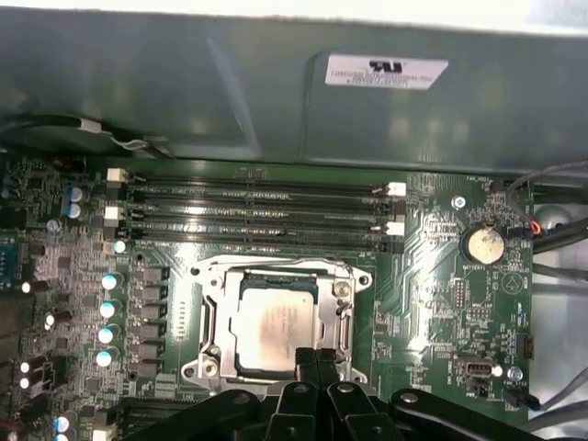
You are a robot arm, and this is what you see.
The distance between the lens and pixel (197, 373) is 200 millimetres.
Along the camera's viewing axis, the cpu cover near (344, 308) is 197 millimetres out.
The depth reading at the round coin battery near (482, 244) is 199 millimetres.
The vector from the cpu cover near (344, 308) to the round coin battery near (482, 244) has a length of 84 millimetres.
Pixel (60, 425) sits 191 millimetres from the camera.
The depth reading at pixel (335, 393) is 113 millimetres.
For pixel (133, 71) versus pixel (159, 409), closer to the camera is pixel (133, 71).
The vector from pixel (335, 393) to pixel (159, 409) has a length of 129 millimetres.
